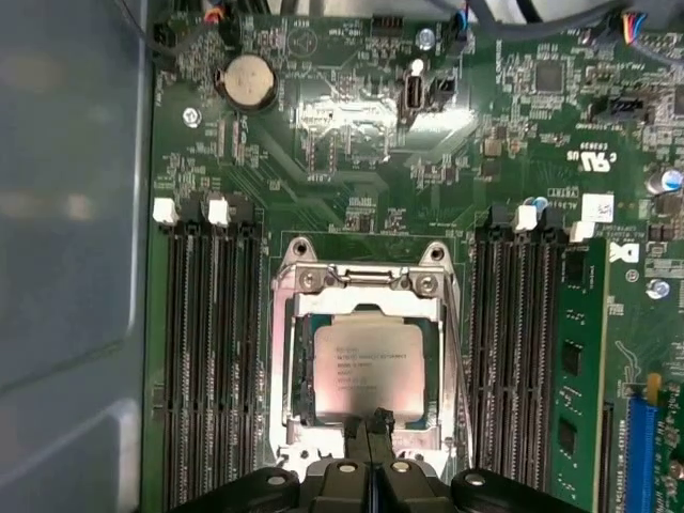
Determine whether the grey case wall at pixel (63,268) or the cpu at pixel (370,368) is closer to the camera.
the grey case wall
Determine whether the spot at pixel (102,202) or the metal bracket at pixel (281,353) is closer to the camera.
the spot at pixel (102,202)
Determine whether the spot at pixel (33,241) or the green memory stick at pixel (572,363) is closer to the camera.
the spot at pixel (33,241)
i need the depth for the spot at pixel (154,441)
approx. 17.4 cm
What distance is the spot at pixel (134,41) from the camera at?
approx. 16.2 cm
